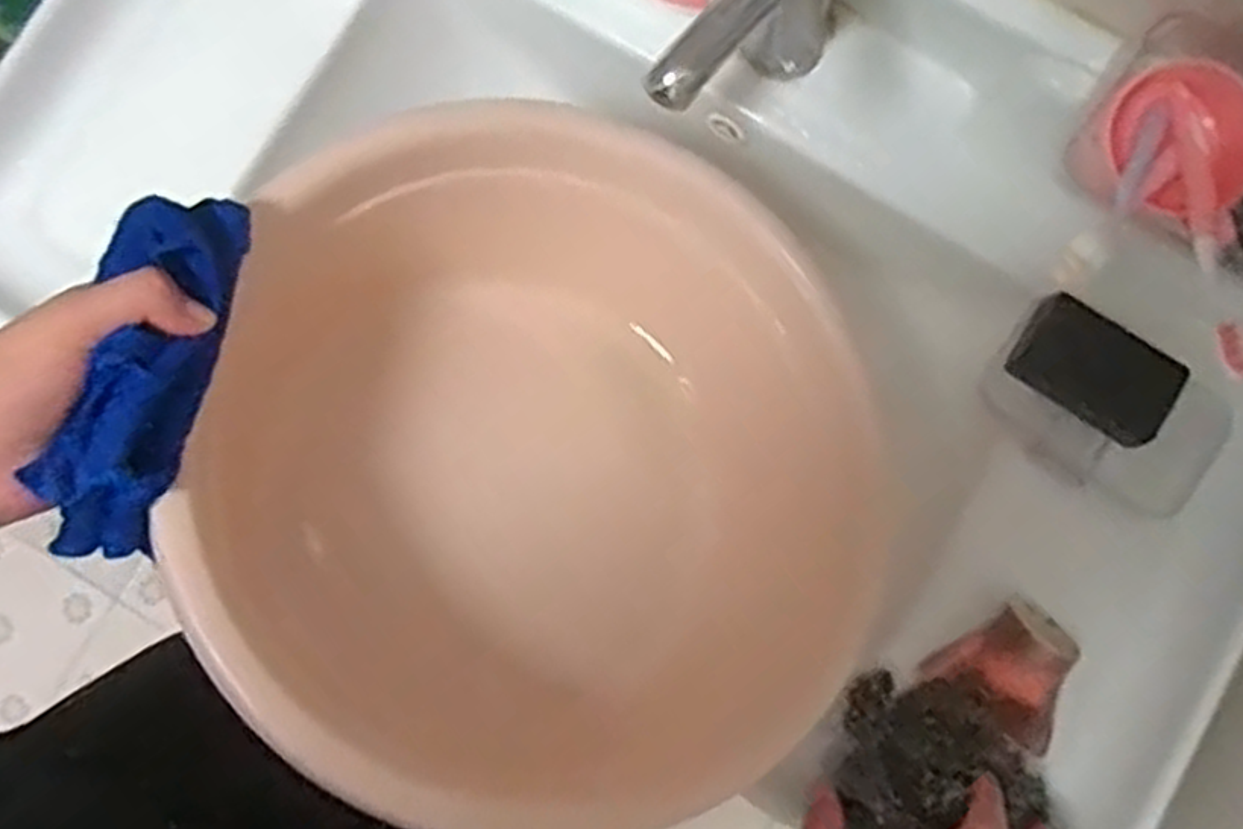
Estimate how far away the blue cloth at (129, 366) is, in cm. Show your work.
Edges: (201, 200), (76, 559)
Actual span ≈ 15.6 cm
Apparent span = √((201 - 76)² + (559 - 200)²) = 380 px
Focal length ≈ 1070 px
Distance from the camera = focal length × actual span / apparent span = 1070 × 15.6 / 380 = 43.9 cm
